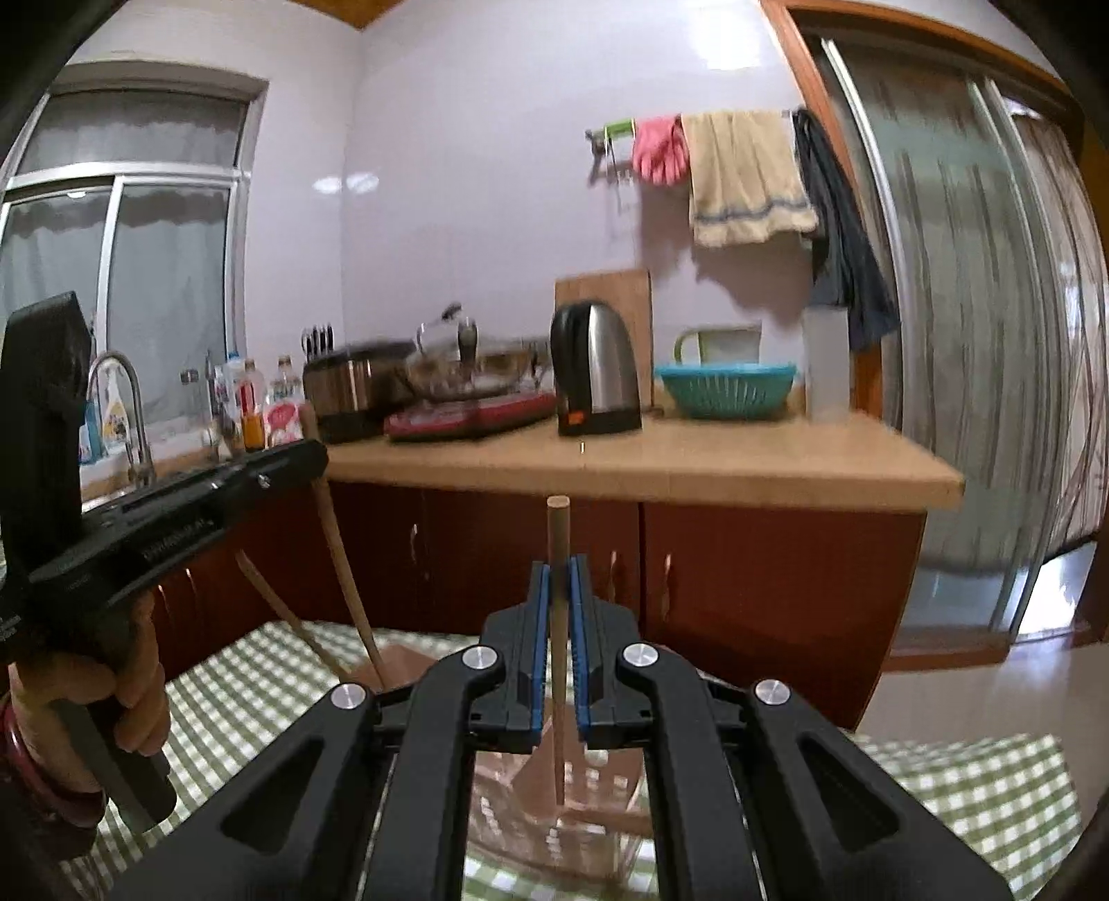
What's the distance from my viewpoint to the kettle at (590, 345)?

Looks like 0.664 m.

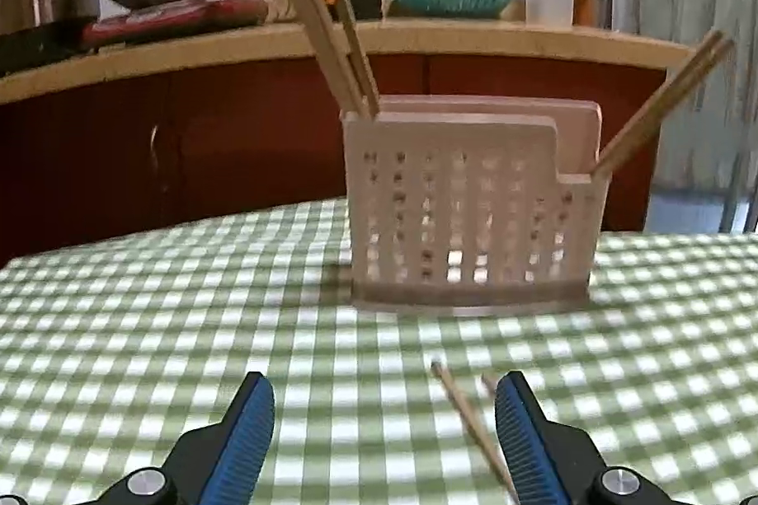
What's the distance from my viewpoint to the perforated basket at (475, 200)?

Looks like 0.328 m.

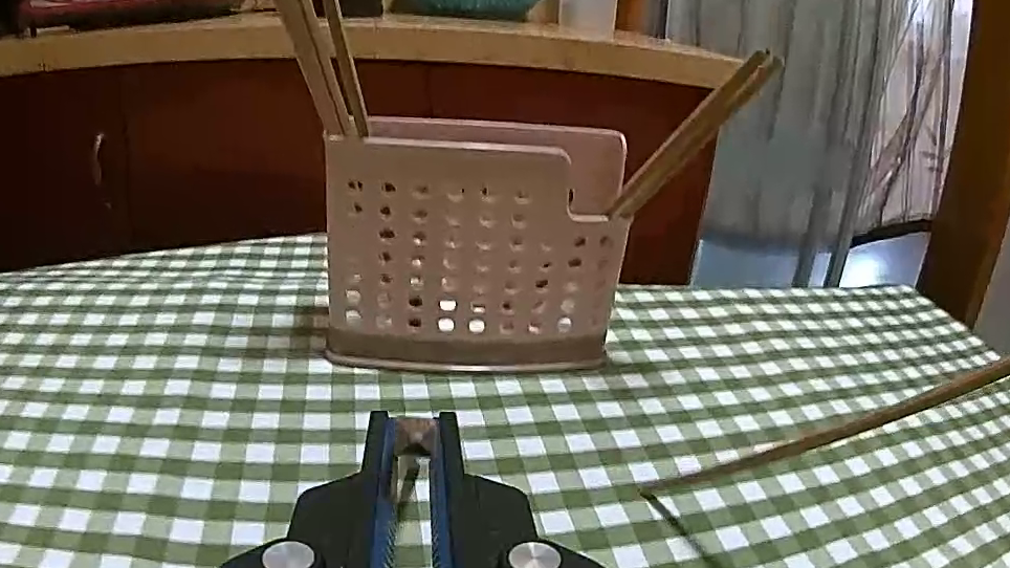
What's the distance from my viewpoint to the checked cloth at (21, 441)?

Looks like 0.309 m.

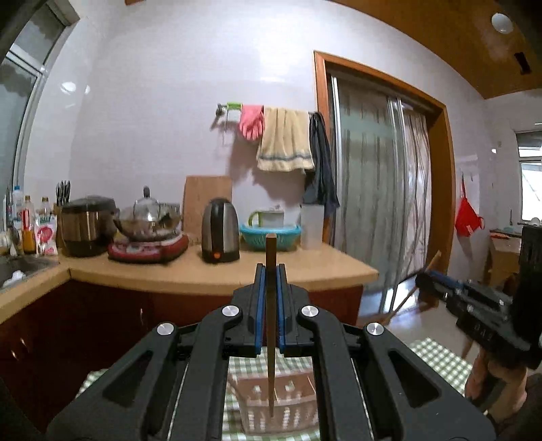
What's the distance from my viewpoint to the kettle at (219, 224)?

Looks like 0.710 m.

